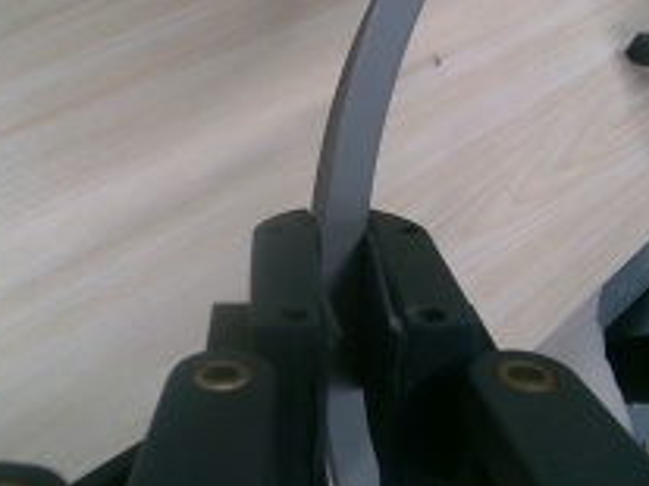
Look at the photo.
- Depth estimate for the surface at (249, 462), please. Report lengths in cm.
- 5.9 cm
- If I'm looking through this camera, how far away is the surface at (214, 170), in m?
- 0.250 m
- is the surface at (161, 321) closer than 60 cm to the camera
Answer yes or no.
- yes
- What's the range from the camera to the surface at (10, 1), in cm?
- 20.9 cm
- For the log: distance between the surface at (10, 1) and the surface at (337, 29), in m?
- 0.132 m
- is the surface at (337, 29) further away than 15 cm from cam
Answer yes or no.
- yes
